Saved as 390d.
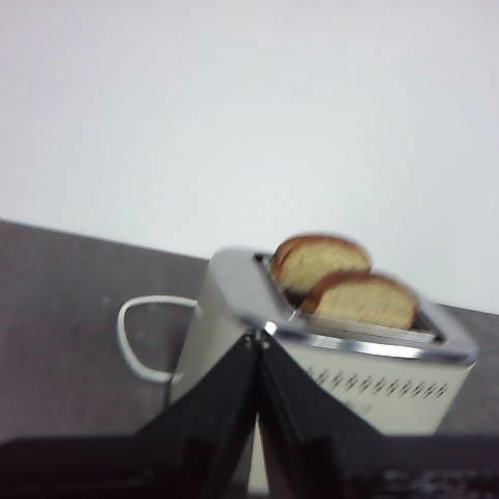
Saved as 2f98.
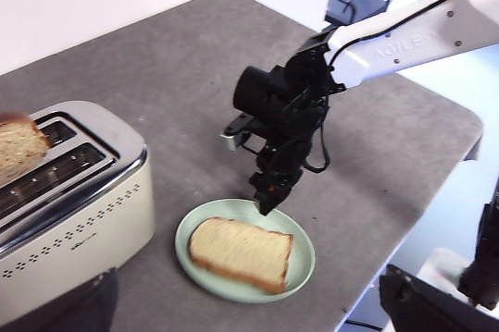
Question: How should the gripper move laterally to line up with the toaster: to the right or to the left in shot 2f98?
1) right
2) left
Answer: 2

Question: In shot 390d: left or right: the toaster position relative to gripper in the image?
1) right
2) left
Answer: 1

